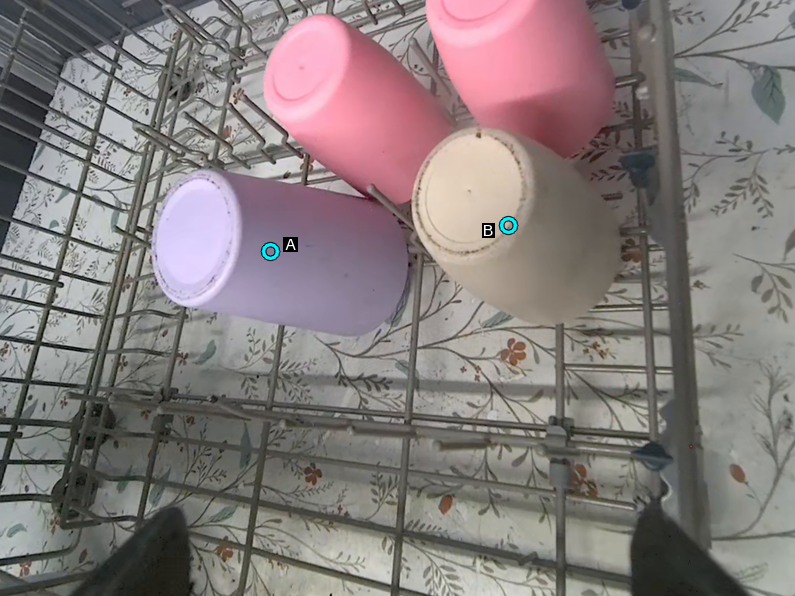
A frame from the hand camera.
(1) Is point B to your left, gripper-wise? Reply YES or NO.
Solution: NO
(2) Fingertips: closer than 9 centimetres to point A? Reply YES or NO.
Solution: NO
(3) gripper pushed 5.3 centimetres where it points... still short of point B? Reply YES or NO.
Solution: YES
